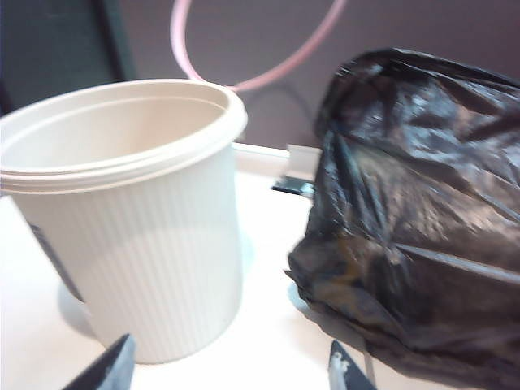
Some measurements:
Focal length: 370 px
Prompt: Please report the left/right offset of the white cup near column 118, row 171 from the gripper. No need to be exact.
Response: 4 inches left.

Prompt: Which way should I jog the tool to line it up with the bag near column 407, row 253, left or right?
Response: Right, no doubt.

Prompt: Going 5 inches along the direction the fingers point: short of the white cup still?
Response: Yep

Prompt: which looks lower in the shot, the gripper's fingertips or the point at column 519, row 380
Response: The point at column 519, row 380 is lower in the shot.

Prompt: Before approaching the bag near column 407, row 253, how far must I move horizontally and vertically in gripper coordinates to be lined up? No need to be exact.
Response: Shift 5 inches right and 6 inches down.

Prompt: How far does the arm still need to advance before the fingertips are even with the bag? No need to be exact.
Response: Roughly 8 inches.

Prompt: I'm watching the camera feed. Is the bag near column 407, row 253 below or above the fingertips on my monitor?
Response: The bag near column 407, row 253 appears above the fingertips in the photo.

